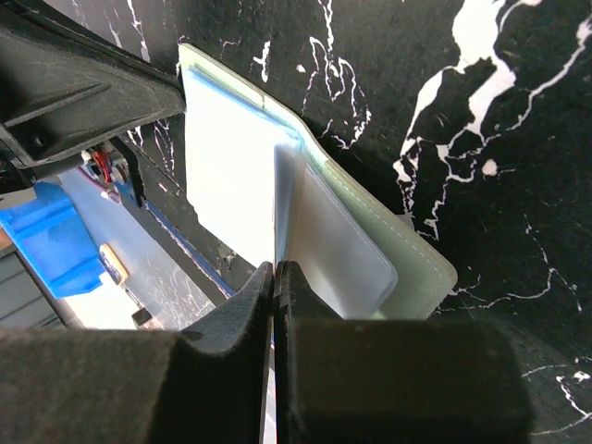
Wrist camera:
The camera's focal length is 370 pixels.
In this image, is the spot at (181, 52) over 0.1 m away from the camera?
yes
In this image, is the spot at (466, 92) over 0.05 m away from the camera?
yes
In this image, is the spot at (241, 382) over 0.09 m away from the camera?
no
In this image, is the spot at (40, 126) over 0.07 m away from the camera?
yes
